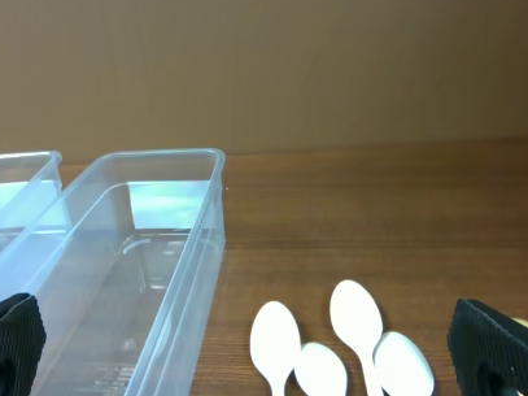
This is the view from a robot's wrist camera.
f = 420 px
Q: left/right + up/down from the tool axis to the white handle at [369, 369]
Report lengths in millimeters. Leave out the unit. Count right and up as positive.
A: [85, -179]
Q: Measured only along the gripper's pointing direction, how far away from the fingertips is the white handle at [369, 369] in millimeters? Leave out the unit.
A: 133
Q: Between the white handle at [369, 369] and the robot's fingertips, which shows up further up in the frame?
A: the robot's fingertips
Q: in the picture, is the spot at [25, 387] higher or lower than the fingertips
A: lower
